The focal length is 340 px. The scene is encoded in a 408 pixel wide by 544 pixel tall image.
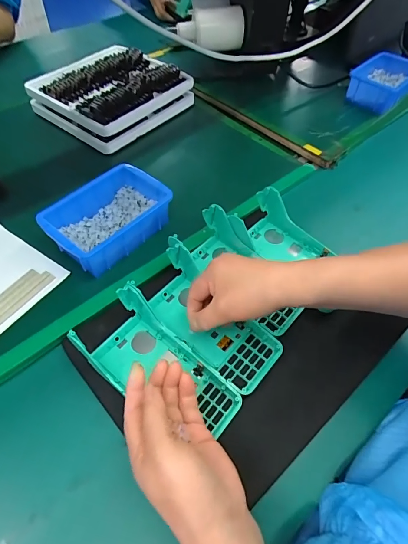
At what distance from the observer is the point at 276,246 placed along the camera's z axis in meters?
0.467

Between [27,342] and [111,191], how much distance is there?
0.226 meters

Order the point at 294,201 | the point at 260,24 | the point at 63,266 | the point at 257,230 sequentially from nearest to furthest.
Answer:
the point at 63,266 → the point at 257,230 → the point at 294,201 → the point at 260,24

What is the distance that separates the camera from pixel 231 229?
443 millimetres

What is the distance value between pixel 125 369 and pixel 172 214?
10.34 inches

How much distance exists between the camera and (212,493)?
0.766 ft

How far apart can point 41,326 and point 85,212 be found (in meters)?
0.164

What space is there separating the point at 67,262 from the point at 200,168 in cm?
26.2

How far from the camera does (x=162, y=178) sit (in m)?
0.550

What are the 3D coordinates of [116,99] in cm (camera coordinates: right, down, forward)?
(-14.4, -28.5, 56.7)

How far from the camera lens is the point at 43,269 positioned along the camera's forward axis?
438 millimetres

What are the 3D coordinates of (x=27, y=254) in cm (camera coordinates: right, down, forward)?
(-23.0, -2.3, 44.9)

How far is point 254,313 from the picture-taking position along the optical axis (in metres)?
0.315

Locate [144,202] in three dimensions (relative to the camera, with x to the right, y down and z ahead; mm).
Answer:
(-82, -95, 473)

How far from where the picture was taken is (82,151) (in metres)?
0.580

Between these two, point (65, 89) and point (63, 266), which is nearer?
point (63, 266)

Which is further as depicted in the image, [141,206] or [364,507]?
[141,206]

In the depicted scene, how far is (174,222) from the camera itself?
1.756 ft

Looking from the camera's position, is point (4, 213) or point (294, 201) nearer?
point (4, 213)

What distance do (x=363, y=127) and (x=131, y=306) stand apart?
1.818 ft

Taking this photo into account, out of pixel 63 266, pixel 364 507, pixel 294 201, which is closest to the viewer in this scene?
pixel 364 507

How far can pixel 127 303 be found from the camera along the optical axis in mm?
382

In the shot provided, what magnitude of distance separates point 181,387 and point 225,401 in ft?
0.230
